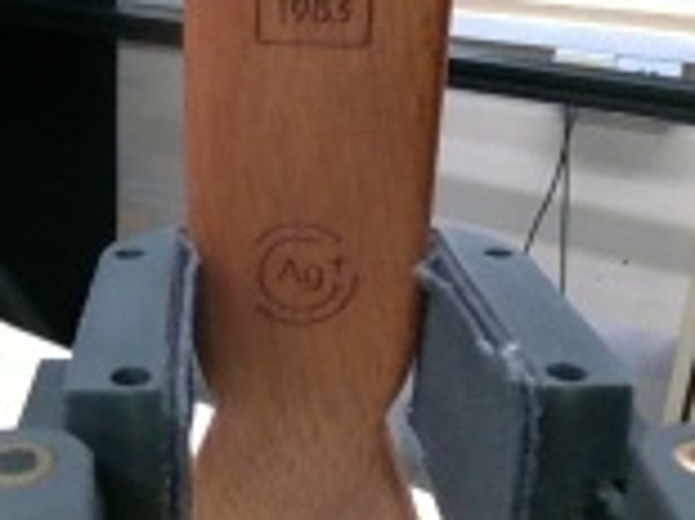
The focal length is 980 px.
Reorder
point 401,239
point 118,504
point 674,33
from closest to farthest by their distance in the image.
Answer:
point 118,504, point 401,239, point 674,33

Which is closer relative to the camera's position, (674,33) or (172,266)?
(172,266)

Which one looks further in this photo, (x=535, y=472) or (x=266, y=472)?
(x=266, y=472)

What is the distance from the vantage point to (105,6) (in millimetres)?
1408

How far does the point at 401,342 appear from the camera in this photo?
0.315 feet

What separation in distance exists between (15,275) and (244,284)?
1786 millimetres

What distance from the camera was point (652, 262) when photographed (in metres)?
1.58

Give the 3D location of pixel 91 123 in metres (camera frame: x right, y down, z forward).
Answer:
(-0.419, -0.224, 1.550)

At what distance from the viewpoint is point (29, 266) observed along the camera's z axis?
1.75 meters

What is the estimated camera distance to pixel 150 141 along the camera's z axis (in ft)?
6.39

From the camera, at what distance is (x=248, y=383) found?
0.316ft

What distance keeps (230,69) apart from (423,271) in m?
0.03

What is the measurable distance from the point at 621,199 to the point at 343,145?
1531 mm

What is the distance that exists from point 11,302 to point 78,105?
17.31 inches

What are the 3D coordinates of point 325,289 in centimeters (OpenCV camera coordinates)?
(-0.2, 0.3, 9.4)

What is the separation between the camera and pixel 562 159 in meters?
1.57

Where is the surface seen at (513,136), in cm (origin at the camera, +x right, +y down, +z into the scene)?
(25.7, -19.8, 160.2)

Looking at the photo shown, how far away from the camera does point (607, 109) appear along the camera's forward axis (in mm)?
1106

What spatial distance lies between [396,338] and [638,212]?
1.53 meters

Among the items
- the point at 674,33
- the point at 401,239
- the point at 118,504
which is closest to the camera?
the point at 118,504

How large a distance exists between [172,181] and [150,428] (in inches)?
75.89

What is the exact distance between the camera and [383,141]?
0.09 metres
